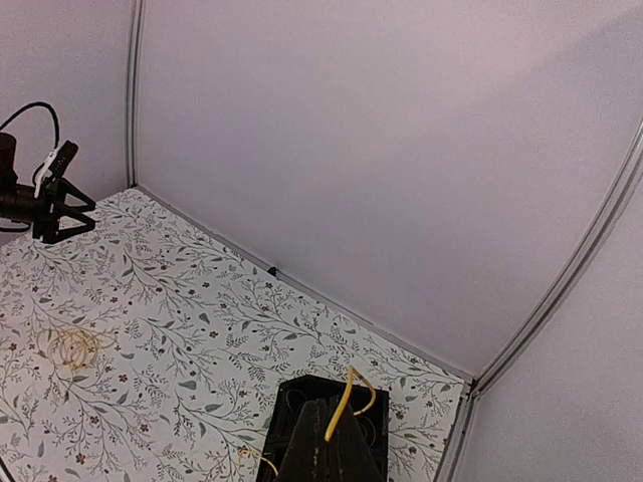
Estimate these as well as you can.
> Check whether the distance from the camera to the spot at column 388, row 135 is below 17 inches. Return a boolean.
false
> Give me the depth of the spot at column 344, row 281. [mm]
The camera is 767 millimeters from the spot at column 344, row 281.
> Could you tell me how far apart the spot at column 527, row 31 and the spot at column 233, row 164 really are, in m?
The distance is about 0.675 meters.
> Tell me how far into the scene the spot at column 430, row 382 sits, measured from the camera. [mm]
Depth: 649 millimeters.
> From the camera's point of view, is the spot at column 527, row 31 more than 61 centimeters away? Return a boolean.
false
